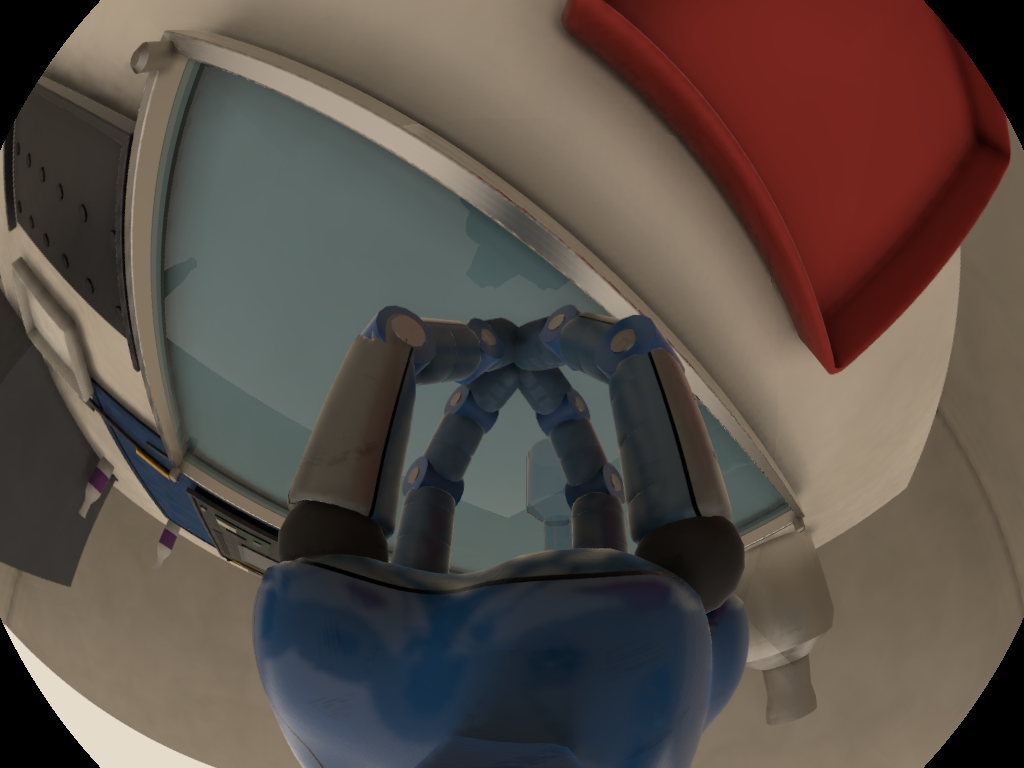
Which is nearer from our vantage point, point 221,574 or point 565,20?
point 565,20

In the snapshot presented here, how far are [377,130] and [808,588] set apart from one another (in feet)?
3.015

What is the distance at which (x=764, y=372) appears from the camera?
0.761ft

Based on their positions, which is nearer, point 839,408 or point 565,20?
point 565,20

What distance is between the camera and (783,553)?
505 millimetres

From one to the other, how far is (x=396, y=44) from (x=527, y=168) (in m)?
0.099

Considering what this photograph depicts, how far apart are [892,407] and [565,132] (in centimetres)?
55.2

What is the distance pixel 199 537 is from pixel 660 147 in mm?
1641

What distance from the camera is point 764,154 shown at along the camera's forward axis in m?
0.121

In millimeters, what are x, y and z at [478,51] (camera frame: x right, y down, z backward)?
(-16, -157, -105)

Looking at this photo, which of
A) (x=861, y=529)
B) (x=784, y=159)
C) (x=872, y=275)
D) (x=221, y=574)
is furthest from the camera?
(x=221, y=574)

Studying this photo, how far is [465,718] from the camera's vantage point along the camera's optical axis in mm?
19

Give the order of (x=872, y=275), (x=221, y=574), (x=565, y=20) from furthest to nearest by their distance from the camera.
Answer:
(x=221, y=574) > (x=872, y=275) > (x=565, y=20)

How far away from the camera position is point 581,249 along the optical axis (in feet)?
0.497

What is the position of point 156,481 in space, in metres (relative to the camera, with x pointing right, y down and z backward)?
(-0.912, 0.250, -0.497)

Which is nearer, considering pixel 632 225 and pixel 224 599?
pixel 632 225

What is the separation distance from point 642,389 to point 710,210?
16.1cm

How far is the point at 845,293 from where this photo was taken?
0.550 feet

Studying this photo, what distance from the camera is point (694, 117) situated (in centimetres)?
9.1

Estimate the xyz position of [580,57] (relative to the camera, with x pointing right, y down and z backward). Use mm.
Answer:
(33, -155, -106)

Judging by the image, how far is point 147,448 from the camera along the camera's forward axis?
0.378 metres

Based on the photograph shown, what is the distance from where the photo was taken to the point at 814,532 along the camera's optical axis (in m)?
0.576
